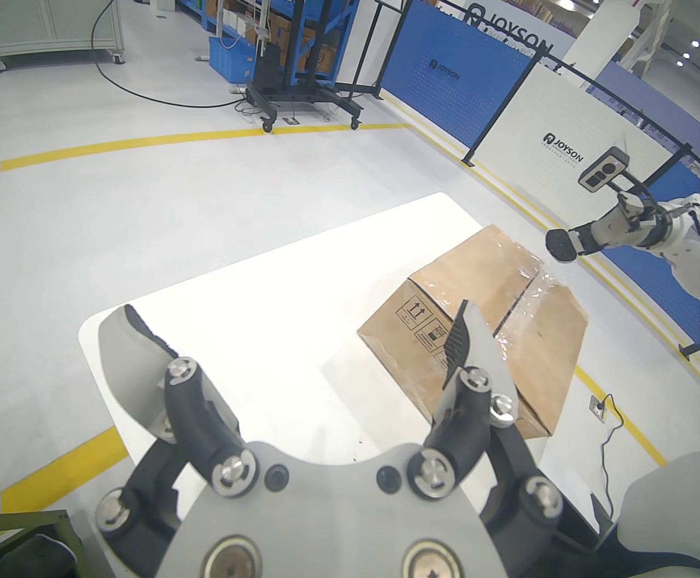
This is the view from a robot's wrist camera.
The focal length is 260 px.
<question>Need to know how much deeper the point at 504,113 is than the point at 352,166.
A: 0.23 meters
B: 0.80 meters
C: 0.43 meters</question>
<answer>C</answer>
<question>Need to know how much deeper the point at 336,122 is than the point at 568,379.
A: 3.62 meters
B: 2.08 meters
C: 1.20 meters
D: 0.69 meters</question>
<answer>B</answer>
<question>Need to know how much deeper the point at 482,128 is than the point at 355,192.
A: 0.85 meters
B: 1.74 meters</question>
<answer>A</answer>
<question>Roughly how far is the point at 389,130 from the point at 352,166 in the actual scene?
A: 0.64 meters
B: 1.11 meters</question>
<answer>B</answer>
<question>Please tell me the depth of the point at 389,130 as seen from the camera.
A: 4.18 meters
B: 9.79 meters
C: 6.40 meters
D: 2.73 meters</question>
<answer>D</answer>
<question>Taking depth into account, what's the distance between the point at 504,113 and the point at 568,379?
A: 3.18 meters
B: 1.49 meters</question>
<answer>A</answer>
